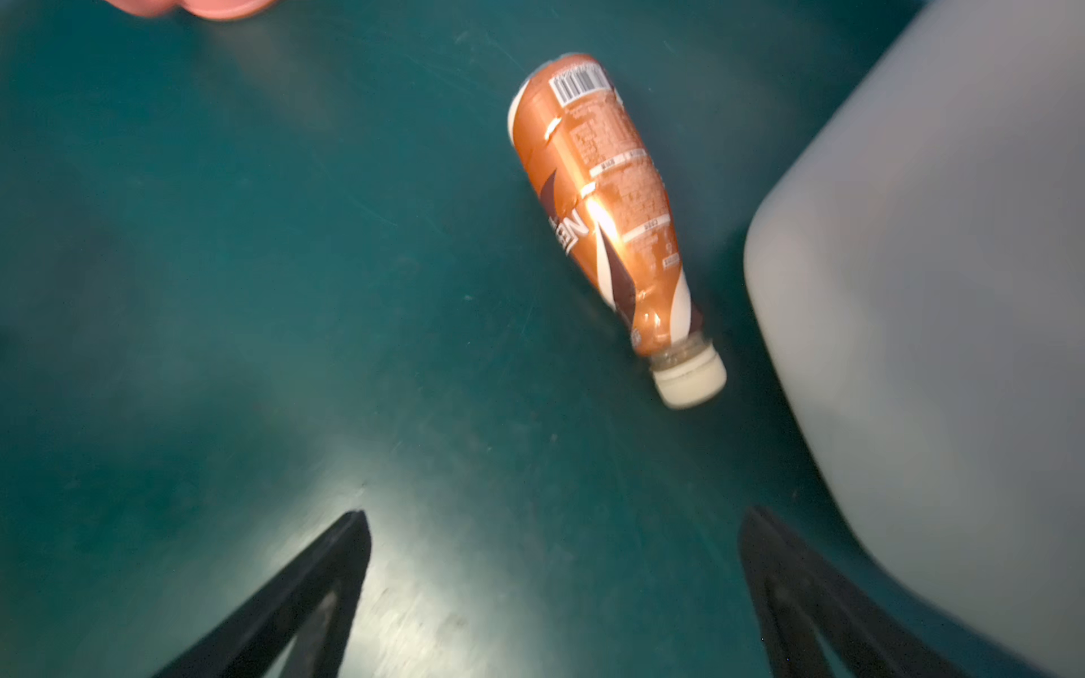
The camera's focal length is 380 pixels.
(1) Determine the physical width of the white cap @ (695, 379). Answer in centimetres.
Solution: 1.9 centimetres
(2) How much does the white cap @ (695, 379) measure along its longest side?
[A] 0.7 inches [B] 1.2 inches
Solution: B
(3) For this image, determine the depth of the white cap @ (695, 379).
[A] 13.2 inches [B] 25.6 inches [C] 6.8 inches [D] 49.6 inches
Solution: C
